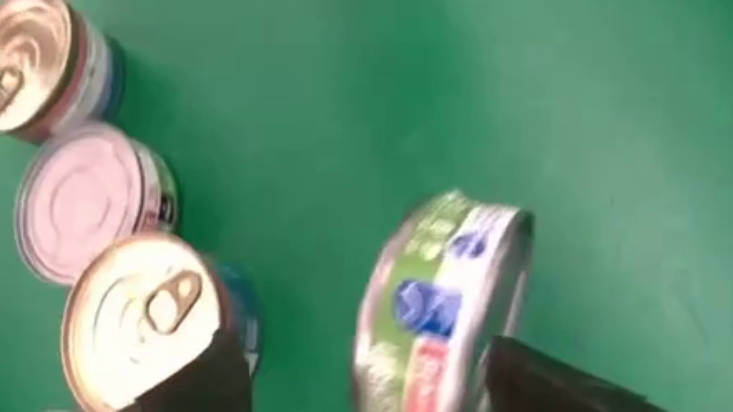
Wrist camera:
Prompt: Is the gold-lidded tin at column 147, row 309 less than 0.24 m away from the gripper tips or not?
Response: Yes

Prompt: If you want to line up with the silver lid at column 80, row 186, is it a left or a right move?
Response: Left

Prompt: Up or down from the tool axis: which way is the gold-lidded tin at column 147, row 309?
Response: Down

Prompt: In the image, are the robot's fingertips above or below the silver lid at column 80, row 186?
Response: Below

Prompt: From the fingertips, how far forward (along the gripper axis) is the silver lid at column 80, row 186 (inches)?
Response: 6.9 in

